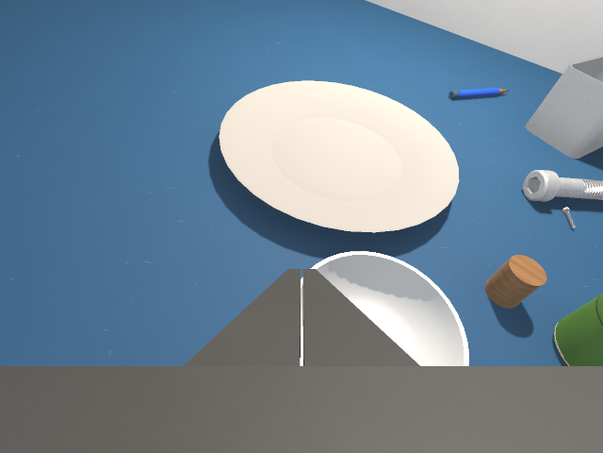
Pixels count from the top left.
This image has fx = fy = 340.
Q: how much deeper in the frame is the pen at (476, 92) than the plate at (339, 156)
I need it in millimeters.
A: 130
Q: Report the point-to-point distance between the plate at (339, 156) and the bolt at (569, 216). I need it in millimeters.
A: 234
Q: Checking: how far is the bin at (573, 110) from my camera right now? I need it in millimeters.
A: 401
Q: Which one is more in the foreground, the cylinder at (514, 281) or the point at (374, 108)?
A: cylinder at (514, 281)
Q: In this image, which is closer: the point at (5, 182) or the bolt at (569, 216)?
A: point at (5, 182)
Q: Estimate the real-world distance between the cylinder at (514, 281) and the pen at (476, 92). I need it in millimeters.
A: 341
